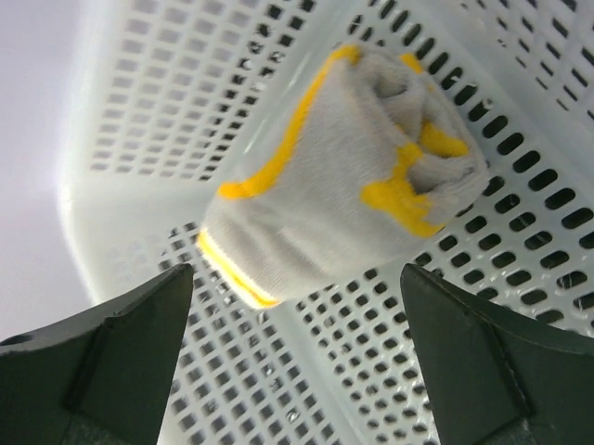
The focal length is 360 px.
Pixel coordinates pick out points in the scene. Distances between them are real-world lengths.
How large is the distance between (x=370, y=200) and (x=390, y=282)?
81mm

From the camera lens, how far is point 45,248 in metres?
0.262

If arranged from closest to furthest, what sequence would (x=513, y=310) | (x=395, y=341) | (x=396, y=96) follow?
(x=396, y=96)
(x=513, y=310)
(x=395, y=341)

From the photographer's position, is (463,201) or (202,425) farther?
(202,425)

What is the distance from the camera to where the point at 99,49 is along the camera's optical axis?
164 millimetres

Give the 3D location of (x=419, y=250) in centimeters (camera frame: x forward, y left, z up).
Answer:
(17.8, -5.8, -1.2)

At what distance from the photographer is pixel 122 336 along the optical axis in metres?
0.090

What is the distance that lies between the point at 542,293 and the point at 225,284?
0.178 meters

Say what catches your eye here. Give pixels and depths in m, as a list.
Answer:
- rolled towel (343, 177): 0.126 m
- white perforated basket (140, 111): 0.195 m

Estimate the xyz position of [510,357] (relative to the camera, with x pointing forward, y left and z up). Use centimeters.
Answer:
(7.3, -4.3, -2.7)

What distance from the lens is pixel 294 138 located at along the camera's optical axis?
132mm

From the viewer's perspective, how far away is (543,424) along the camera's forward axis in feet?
0.215

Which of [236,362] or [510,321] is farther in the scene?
[236,362]

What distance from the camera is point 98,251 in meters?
0.227

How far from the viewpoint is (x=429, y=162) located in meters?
0.127

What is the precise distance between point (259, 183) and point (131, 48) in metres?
0.091

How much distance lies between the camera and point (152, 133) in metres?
0.210

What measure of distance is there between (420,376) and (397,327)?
28 millimetres
